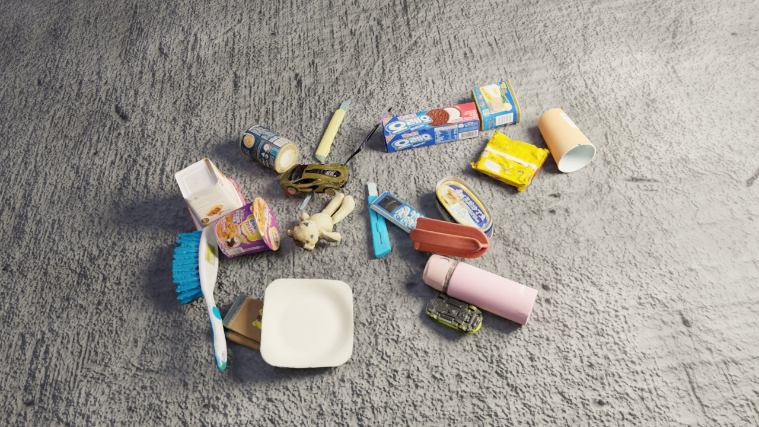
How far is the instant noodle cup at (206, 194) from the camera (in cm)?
112.8
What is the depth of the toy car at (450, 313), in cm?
96.7
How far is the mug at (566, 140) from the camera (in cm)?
110.5
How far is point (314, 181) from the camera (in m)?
1.112
